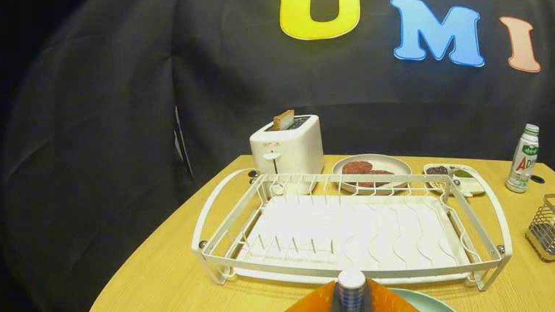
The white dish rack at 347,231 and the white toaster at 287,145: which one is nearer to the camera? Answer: The white dish rack
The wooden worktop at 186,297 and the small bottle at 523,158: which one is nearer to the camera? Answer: The wooden worktop
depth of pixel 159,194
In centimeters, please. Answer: 83 centimeters
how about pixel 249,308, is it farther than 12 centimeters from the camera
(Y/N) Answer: Y
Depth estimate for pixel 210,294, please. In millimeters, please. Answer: 271 millimeters
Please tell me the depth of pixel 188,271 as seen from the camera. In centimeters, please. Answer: 32 centimeters
